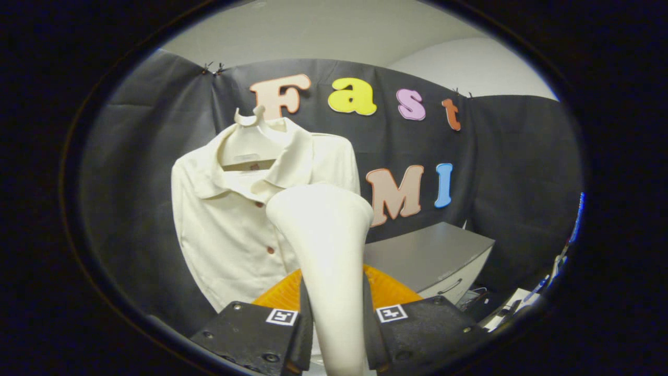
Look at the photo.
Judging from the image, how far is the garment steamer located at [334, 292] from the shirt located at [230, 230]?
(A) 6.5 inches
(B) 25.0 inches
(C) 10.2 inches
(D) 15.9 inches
C
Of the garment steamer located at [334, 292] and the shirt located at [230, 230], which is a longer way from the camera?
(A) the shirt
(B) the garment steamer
A
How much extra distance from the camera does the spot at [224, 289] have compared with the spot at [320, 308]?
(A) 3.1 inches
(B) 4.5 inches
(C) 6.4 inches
C
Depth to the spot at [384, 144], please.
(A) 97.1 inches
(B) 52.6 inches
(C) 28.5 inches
C
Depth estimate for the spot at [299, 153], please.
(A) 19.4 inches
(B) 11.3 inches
B
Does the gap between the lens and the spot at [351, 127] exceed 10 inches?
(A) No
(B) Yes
B
